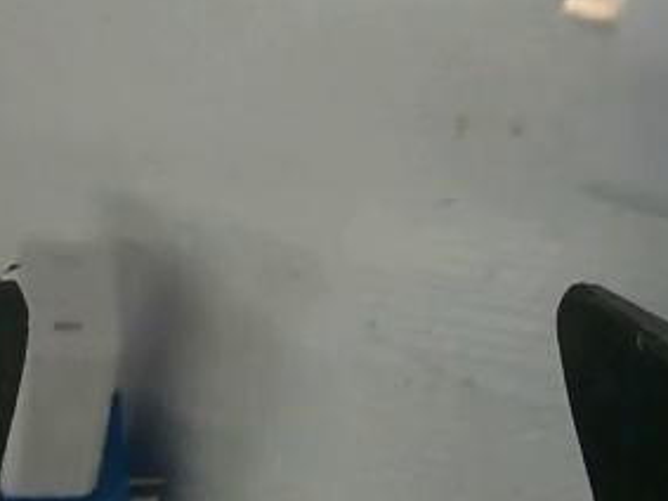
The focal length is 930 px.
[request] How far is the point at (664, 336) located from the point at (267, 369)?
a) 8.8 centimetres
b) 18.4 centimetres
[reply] b
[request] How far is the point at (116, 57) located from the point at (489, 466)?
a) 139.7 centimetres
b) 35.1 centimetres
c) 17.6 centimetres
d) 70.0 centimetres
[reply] c
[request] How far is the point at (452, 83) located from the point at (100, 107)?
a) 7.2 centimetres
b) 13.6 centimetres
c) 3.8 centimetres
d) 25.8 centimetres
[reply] b
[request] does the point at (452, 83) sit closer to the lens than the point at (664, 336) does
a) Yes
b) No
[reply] b
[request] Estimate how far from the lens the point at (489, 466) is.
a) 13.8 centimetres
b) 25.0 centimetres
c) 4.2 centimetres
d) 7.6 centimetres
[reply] b
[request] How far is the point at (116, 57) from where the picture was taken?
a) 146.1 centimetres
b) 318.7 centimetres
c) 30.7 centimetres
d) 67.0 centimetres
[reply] c
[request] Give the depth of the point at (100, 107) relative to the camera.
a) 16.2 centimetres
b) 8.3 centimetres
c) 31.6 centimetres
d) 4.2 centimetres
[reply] c
